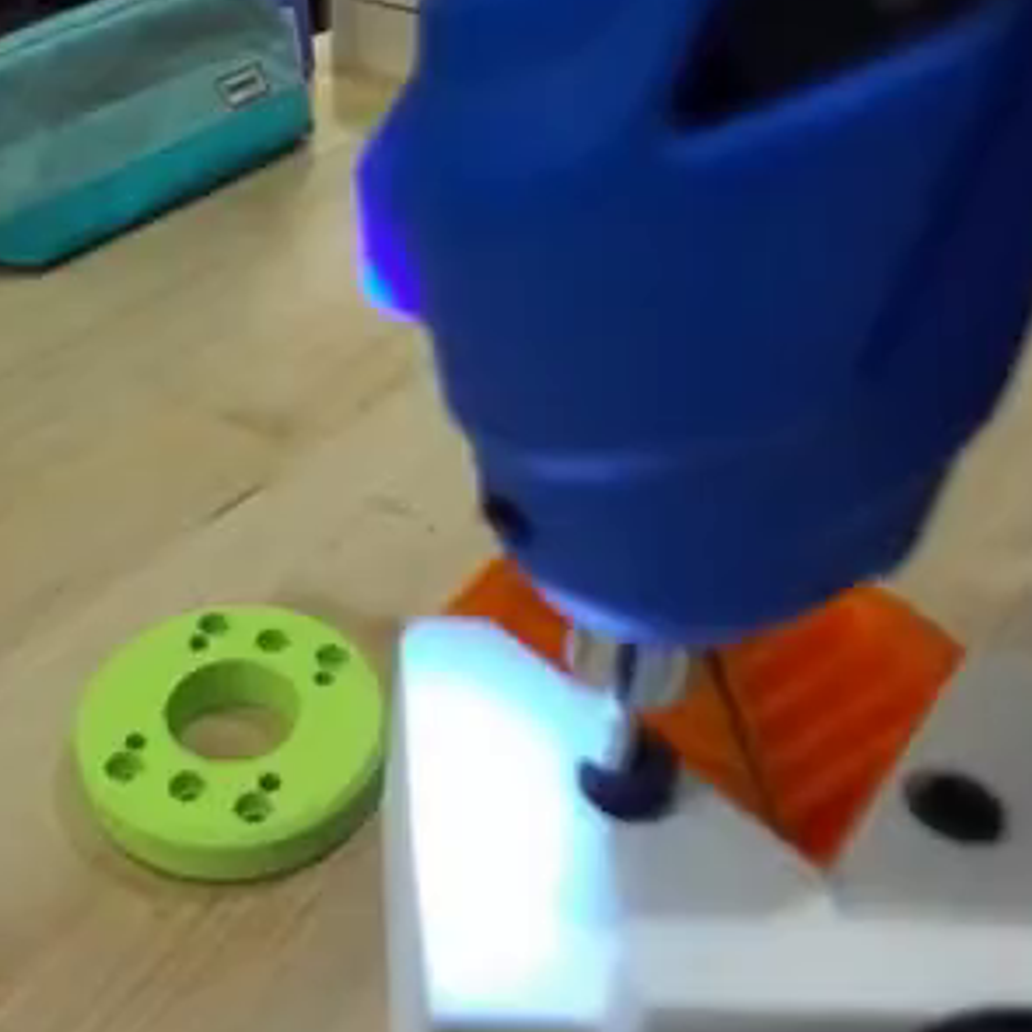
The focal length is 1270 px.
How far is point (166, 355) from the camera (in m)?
0.549
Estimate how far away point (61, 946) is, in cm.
32.6
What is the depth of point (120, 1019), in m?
0.310
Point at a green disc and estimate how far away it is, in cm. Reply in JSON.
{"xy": [215, 816], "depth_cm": 33.3}
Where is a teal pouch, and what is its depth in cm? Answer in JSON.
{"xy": [127, 99], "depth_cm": 63.5}
